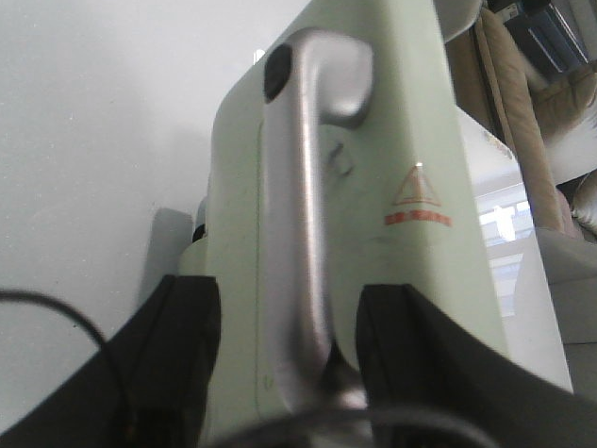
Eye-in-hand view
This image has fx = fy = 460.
The camera is separated from the point at (13, 113) by 301 mm.
Of the point at (229, 257) and the point at (44, 46), the one in front from the camera's view is the point at (229, 257).
The camera sees the point at (450, 242) at a depth of 144 mm.
The depth at the point at (341, 330) is 129 mm.
